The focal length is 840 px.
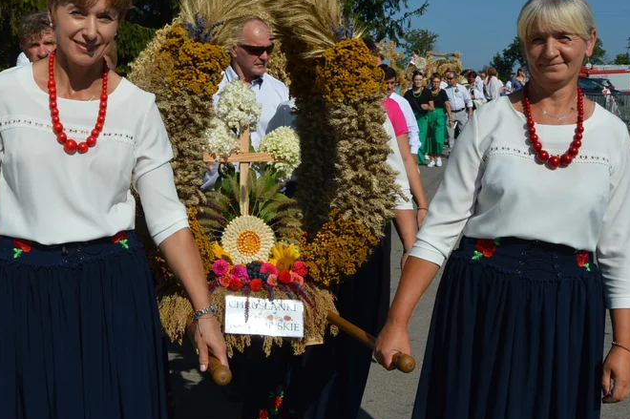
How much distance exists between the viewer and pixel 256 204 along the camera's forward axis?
4196 mm

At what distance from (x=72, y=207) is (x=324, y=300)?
5.18 feet

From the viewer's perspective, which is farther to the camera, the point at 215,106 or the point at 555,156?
the point at 215,106

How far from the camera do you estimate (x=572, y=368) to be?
9.21 feet

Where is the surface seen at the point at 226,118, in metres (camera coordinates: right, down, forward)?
(-0.44, -0.45, 4.13)

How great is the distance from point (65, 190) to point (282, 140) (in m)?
1.82

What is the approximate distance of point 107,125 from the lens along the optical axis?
2.59 metres

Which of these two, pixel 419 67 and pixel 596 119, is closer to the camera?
pixel 596 119

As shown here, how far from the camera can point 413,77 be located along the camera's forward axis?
52.2 feet

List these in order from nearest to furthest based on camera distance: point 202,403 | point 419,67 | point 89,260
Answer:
point 89,260
point 202,403
point 419,67

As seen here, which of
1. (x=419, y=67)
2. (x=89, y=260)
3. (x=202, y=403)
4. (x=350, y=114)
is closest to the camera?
(x=89, y=260)

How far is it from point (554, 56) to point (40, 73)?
1.63 metres

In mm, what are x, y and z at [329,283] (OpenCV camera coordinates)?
(65, 341, 3908)

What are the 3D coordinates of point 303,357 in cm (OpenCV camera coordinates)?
(-6, 74, 428)

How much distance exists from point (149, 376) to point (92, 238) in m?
0.49

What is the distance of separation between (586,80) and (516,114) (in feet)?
122

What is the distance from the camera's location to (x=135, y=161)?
8.84 ft

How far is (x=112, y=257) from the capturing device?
103 inches

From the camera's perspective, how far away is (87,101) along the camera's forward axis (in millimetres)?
2603

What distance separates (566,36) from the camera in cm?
272

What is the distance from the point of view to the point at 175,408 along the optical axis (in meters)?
4.95

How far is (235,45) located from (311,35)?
41cm

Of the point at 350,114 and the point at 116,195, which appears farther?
the point at 350,114
